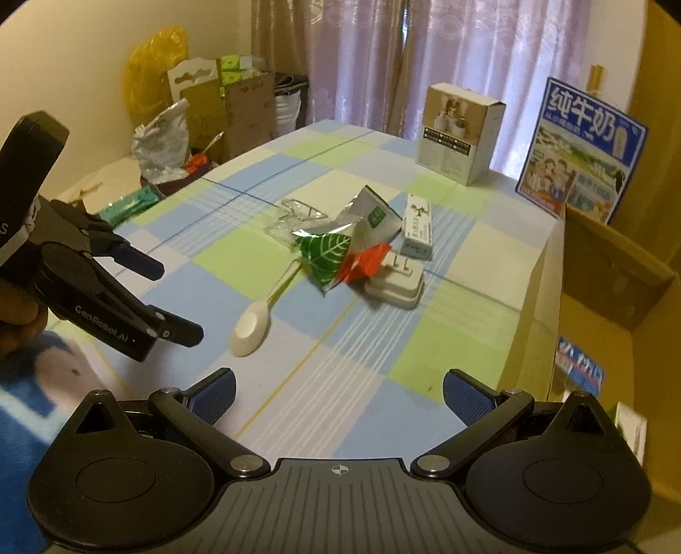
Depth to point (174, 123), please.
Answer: 100.6 cm
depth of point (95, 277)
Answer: 14.6 cm
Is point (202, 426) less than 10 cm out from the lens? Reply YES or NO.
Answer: YES
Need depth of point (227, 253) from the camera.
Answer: 41.0 cm
